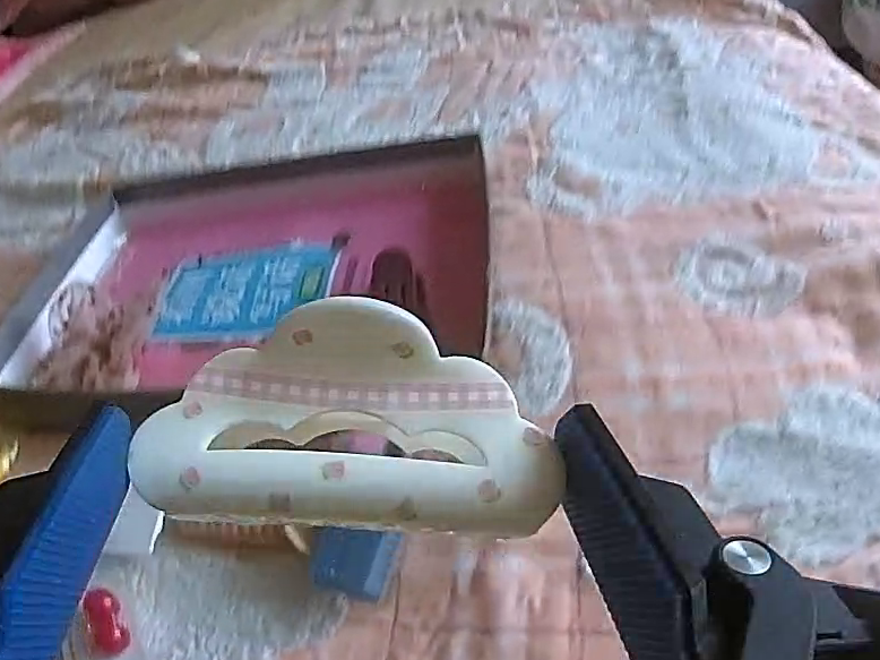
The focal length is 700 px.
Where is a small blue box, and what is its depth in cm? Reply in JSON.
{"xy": [351, 563], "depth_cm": 25.5}
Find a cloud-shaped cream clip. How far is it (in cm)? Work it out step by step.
Location: (345, 363)
Endpoints: (178, 402), (530, 422)
Size in pixels = √((530 − 178)² + (422 − 402)²) = 353 px
Real size ≈ 6.0 cm
Depth = focal length × real size / size in pixels = 700 × 6.0 / 353 = 11.9 cm
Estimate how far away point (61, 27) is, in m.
1.369
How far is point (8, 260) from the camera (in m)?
0.562
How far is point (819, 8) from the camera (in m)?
1.319
